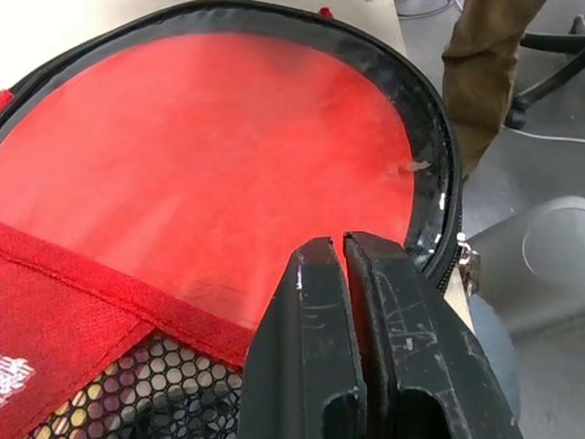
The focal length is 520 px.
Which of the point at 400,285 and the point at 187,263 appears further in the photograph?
the point at 187,263

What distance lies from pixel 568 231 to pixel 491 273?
60 millimetres

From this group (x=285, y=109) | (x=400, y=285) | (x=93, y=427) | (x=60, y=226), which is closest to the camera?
(x=400, y=285)

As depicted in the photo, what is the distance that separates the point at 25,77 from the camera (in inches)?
7.60

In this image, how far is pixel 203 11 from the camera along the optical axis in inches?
8.85

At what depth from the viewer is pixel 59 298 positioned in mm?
138

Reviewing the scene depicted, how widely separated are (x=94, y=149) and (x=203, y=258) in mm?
59

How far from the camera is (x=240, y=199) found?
0.540ft

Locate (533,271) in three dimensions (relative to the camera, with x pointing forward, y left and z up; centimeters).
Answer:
(32.3, -15.1, -3.3)

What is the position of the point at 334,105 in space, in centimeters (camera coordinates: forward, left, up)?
(19.5, -1.6, 4.4)

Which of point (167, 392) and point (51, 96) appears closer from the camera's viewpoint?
point (167, 392)

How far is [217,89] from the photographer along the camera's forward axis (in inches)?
7.74

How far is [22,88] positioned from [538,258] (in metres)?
0.297

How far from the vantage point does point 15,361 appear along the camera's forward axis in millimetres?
126

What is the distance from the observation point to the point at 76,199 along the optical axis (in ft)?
0.526

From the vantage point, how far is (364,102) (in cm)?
19.7

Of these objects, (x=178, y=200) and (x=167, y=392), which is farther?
(x=178, y=200)

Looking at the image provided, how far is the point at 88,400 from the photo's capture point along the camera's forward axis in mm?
123

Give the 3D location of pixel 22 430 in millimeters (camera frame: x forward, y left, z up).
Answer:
(116, 61, -48)

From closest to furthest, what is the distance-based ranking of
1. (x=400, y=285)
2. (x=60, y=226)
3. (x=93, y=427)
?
(x=400, y=285)
(x=93, y=427)
(x=60, y=226)

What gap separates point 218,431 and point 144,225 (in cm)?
6.5

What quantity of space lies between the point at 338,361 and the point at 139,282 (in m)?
0.093

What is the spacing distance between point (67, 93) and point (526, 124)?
1270 millimetres
